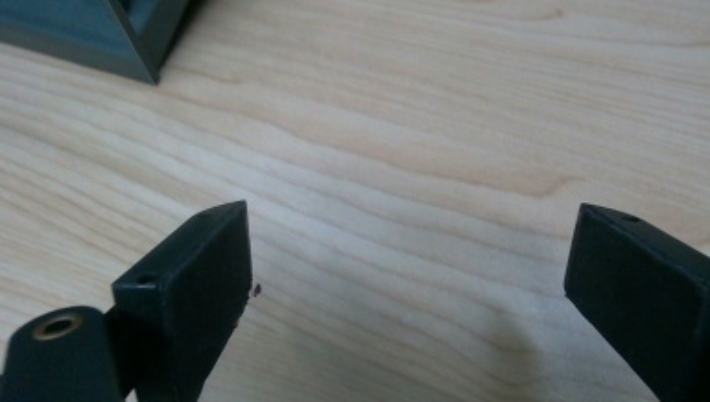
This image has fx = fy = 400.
Of the basket at <126, 26> and point <624, 220>, the one sitting further away is the basket at <126, 26>.
Of the two, point <54, 207> and point <666, 37>, the farther is point <666, 37>.
The distance between the lens and point <185, 270> is 6.8 cm.
In this image, the depth of point <13, 290> is roughly 12.5 cm.
Looking through the camera, point <216, 163> is about 14.7 cm away.
